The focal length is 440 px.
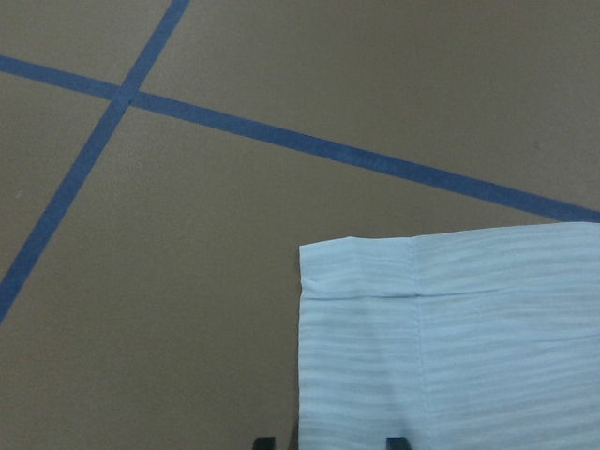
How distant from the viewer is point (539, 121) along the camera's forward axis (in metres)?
0.218

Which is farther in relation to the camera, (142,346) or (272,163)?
(272,163)

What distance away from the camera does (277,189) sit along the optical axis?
0.676 ft

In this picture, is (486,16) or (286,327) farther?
(486,16)

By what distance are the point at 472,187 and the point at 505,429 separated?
103mm

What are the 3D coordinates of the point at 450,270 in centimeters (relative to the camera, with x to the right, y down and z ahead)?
(6.5, 1.8, 18.8)

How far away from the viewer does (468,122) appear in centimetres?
21.8

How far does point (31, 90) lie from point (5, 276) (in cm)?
10.5

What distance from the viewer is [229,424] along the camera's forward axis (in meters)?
0.166

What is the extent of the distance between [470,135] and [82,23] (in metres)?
0.225

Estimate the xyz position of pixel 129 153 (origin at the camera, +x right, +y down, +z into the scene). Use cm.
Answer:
(-8.5, -3.7, 21.6)

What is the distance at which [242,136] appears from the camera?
0.218 metres

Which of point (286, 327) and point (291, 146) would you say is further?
point (291, 146)

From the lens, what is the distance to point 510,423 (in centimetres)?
16.4

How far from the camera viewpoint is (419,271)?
18.8cm

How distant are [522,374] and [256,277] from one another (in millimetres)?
113

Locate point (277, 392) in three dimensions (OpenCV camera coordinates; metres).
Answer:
(-0.009, 0.064, 0.170)

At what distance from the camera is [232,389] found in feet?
0.562

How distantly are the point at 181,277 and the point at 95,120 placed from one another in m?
0.100

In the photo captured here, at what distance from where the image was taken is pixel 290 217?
200mm

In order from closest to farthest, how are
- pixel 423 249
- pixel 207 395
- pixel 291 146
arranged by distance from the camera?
pixel 207 395 → pixel 423 249 → pixel 291 146

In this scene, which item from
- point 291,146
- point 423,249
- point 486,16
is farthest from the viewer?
point 486,16

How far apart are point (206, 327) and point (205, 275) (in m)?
0.023
